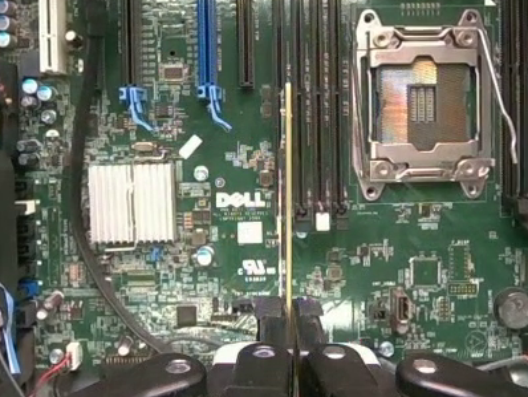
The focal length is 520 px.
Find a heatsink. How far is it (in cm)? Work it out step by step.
Pixel: (133, 194)
Endpoints: (89, 205), (174, 201)
Apparent size = √((174 - 89)² + (205 - 201)²) = 85 px
Actual size ≈ 4.6 cm
Depth = focal length × actual size / apparent size = 520 × 4.6 / 85 = 28.1 cm
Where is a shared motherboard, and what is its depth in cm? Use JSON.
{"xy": [338, 84], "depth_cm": 28.4}
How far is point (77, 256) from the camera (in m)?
0.29
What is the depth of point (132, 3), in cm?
28.1
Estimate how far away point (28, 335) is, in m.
0.28
